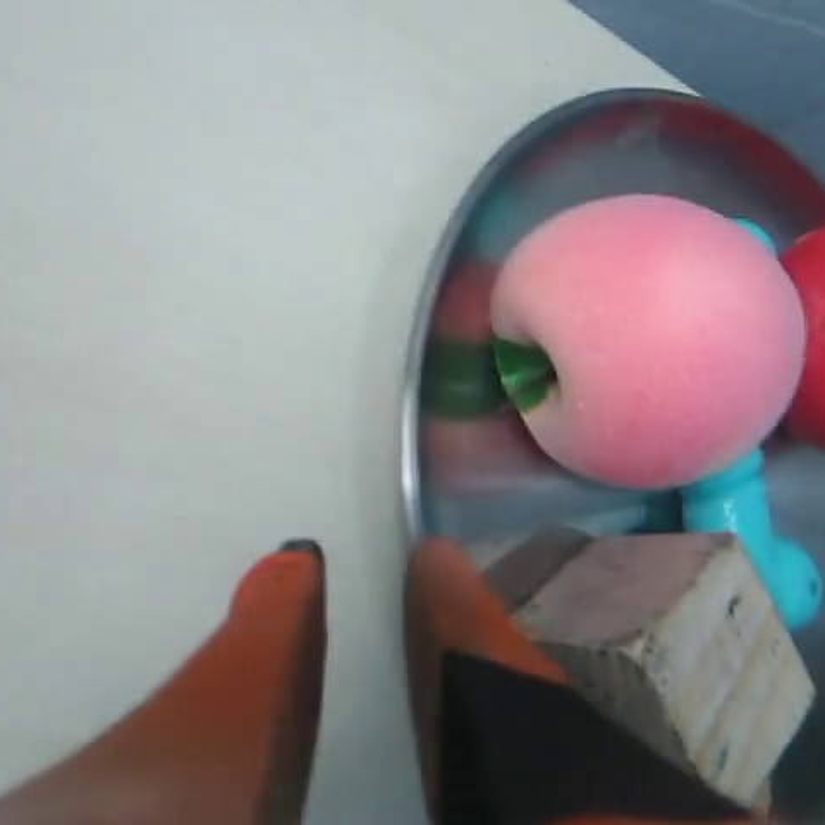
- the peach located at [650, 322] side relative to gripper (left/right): right
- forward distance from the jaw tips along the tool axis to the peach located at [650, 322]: 0.10 metres
